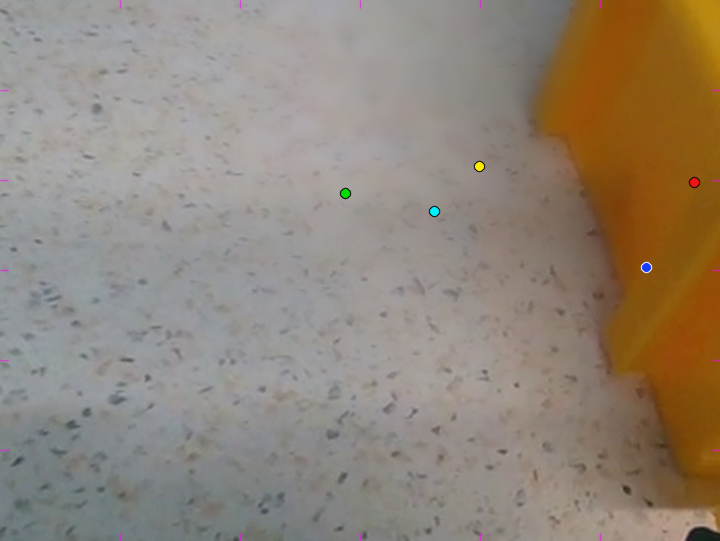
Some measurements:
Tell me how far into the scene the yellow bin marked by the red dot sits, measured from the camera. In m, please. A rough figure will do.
Approx. 0.19 metres.
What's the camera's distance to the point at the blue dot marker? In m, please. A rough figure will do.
Approx. 0.20 metres.
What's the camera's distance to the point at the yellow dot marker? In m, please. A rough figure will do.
Approx. 0.26 metres.
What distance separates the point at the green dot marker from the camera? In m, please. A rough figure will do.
Approx. 0.25 metres.
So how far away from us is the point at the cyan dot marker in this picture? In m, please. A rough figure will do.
Approx. 0.25 metres.
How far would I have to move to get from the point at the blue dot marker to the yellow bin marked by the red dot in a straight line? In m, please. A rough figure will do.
Approx. 0.02 metres.
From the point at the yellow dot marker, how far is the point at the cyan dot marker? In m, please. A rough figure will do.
Approx. 0.03 metres.
